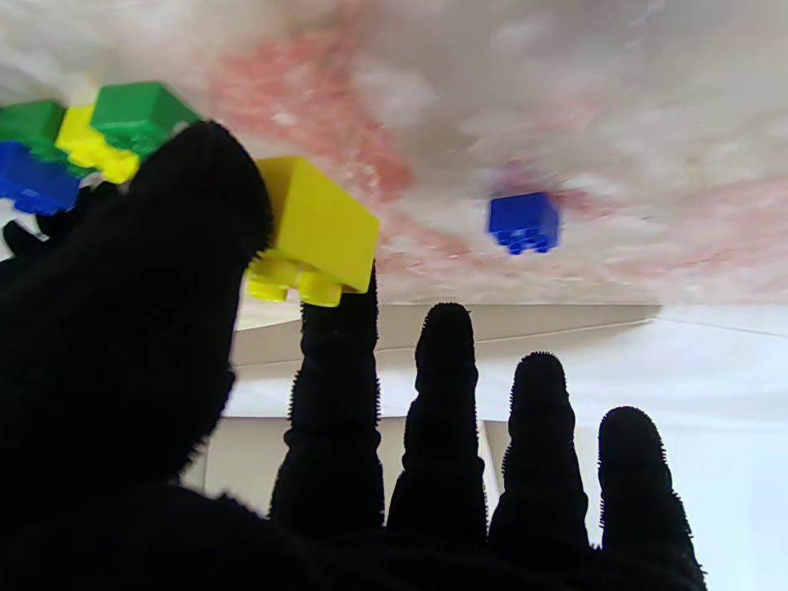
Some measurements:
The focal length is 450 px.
Q: If this photo were mirrored top-to-bottom, would the green brick located at [138, 112] appear on the right or left of the offset blue brick located at [525, 216]?
Options: right | left
A: left
Q: With pixel columns counted from the left edge, is the centre column minus the green brick located at [138, 112]'s column positive or negative?
Options: negative | positive
A: positive
Q: Which way should the offset blue brick located at [525, 216] be pushed to move it toward the middle of the photo, left or right?
Options: right | left
A: left
